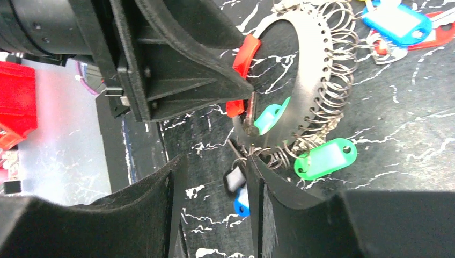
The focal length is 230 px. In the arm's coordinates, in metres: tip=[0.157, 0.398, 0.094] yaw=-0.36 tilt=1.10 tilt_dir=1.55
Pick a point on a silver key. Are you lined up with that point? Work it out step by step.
Silver key: at (442, 19)
Going straight down, the gripper lands at: (264, 159)
Gap right in the picture ~ 0.131 m
Gap up in the picture ~ 0.089 m
Picture right, in the arm's axes = (cos(yaw), sin(yaw)) = (cos(-0.36), sin(-0.36)) = (0.936, -0.352)
Picture up, in the arm's axes = (-sin(yaw), cos(yaw)) = (0.352, 0.936)
Move = gap right * picture right + gap up * picture up = 0.131 * (0.936, -0.352) + 0.089 * (0.352, 0.936) = (0.154, 0.037) m
Target = tip + move = (0.157, 0.398) + (0.154, 0.037) = (0.311, 0.435) m
Length of the move = sqrt(0.154**2 + 0.037**2) = 0.158 m
Lined up (within 0.02 m)? 0.158 >= 0.02, so no
